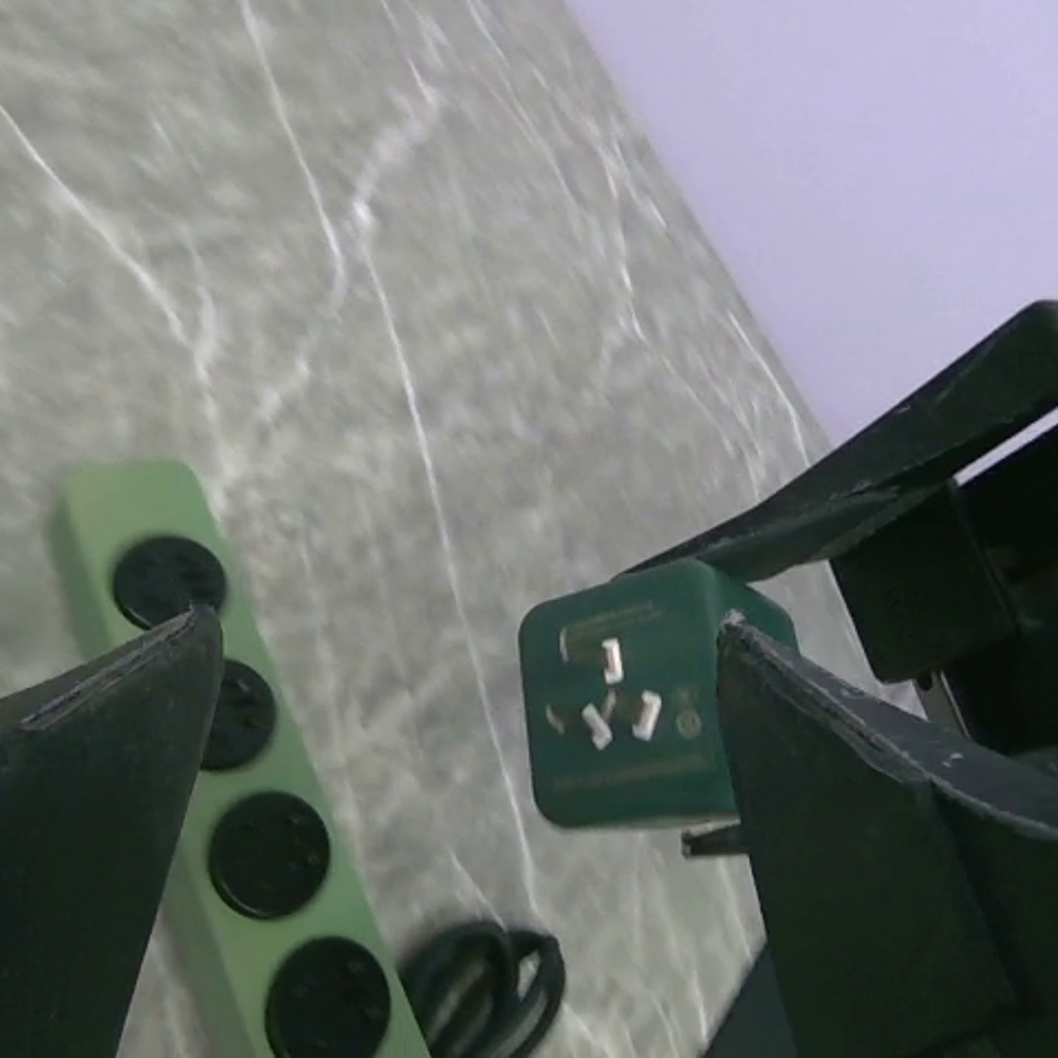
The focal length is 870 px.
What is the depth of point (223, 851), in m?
0.24
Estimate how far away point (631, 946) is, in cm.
38.3
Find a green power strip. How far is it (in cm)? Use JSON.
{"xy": [285, 953], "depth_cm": 23.9}
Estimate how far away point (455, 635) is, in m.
0.39
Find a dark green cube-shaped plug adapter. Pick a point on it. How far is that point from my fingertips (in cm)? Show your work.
Where the fingertips would meet: at (465, 637), depth ≈ 14.9 cm
Dark green cube-shaped plug adapter: at (622, 651), depth ≈ 20.1 cm
Forward = object depth - fingertip depth = 20.1 - 14.9 = 5.2 cm
Right of the fingertips ≈ 3.5 cm
Down from the fingertips ≈ 1.0 cm
Straight-line distance = √(forward² + right² + down²) = √(5.2² + 3.5² + 1.0²) = 6.3 cm
